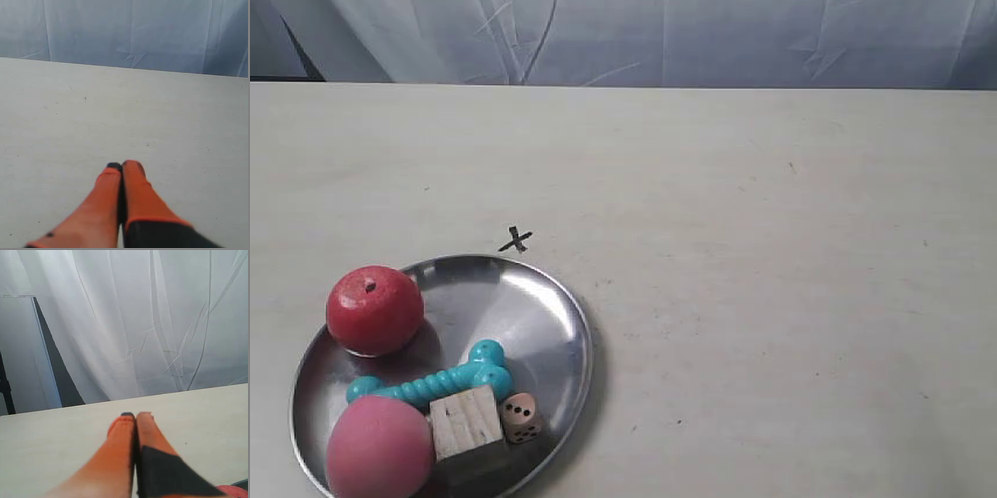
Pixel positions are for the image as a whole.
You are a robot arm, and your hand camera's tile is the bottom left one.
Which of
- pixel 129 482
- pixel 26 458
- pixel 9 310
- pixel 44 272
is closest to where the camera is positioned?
pixel 129 482

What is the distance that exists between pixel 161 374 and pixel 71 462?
437mm

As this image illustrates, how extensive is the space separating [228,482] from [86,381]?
1.901ft

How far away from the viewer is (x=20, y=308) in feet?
3.157

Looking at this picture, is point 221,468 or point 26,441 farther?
point 26,441

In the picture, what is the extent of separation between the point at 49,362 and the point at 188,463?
76.4cm

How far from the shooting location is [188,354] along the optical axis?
2.644 ft

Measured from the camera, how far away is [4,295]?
33.35 inches

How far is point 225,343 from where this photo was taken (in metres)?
0.786

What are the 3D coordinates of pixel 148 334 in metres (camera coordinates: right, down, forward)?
(0.079, -0.122, 0.789)

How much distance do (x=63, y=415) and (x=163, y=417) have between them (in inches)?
10.45

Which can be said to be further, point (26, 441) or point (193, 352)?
point (193, 352)

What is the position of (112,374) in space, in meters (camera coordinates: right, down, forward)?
(-0.037, 0.001, 0.841)

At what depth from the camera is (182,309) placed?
75.9 cm

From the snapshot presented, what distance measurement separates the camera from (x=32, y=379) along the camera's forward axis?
1.090 metres

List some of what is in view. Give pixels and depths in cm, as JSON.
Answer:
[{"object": "apple", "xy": [235, 491], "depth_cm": 33.8}]

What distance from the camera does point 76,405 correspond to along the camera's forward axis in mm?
1090

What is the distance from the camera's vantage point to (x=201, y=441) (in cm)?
48.0
